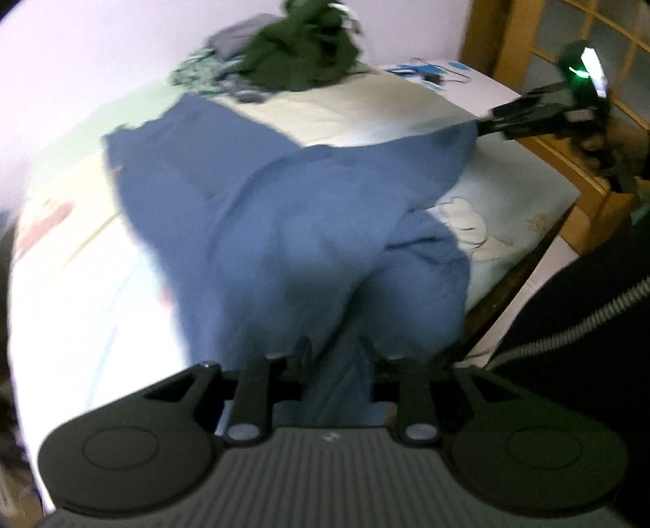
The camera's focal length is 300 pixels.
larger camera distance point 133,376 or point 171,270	Point 171,270.
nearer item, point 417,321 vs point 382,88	Point 417,321.
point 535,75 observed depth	1.03 metres.
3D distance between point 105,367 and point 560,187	0.56 metres.
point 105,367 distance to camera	0.18 metres.
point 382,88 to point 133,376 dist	0.55 metres.
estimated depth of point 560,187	0.33 metres.
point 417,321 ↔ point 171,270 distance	0.19 metres.
